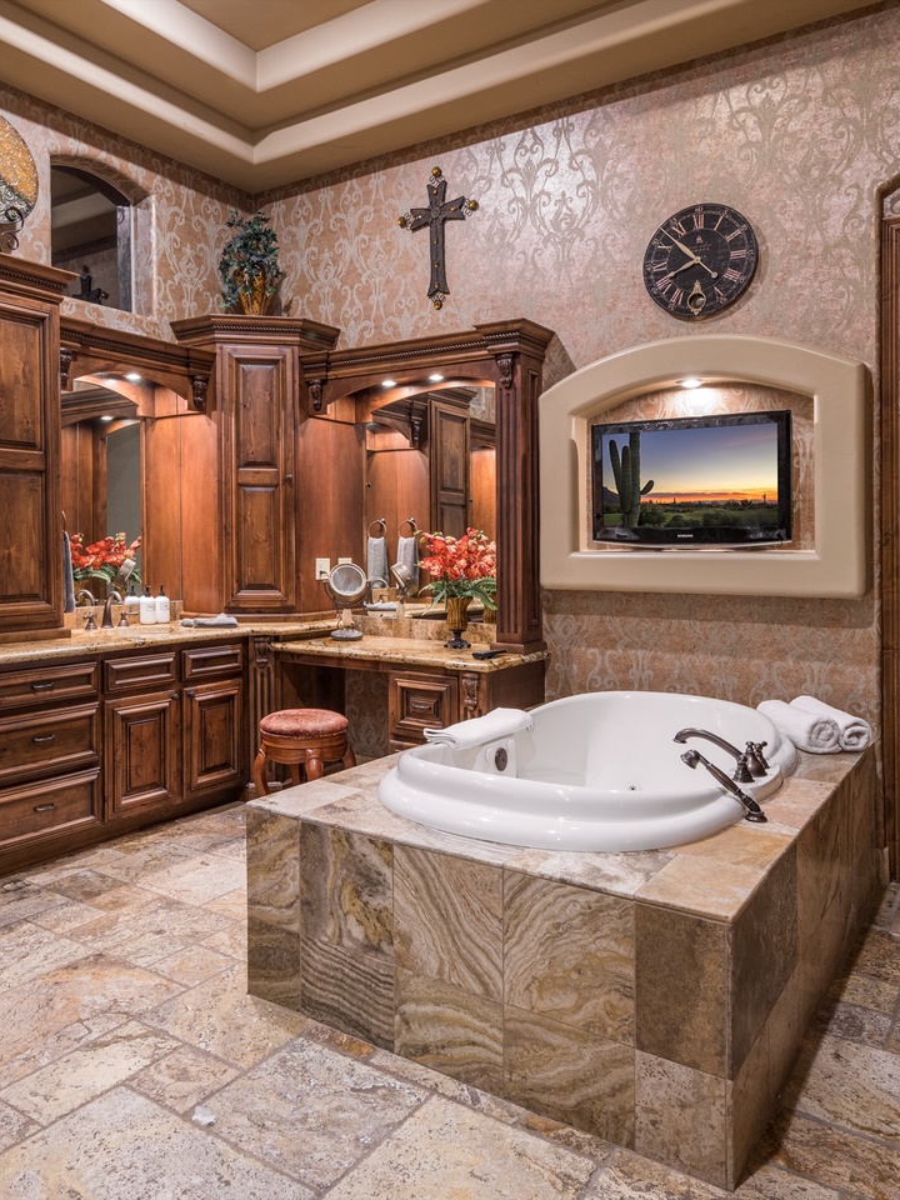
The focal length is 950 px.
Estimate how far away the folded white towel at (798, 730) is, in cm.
317.8
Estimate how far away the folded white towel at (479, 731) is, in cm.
300.6
